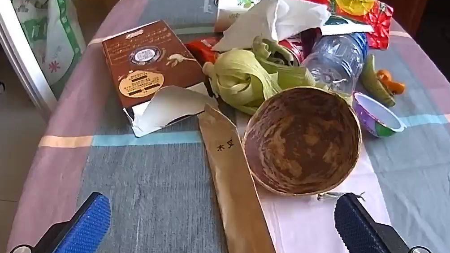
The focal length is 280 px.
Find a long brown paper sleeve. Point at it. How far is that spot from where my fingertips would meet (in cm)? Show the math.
Where the fingertips would meet: pixel (221, 191), depth: about 13.1 cm
Long brown paper sleeve: pixel (241, 210), depth: about 21.7 cm
Ahead = object depth - fingertip depth = 21.7 - 13.1 = 8.6 cm
Right of the fingertips: about 1.6 cm
Down from the fingertips: about 3.9 cm
Straight-line distance = sqrt(ahead^2 + right^2 + down^2) = sqrt(8.6^2 + 1.6^2 + 3.9^2) = 9.6 cm
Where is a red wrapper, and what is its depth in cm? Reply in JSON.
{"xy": [360, 8], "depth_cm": 36.9}
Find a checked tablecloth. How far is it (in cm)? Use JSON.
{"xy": [158, 210], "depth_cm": 22.5}
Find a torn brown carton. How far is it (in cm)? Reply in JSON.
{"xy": [151, 64], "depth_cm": 32.8}
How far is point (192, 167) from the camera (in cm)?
25.5
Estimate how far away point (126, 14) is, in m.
0.49
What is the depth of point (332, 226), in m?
0.21
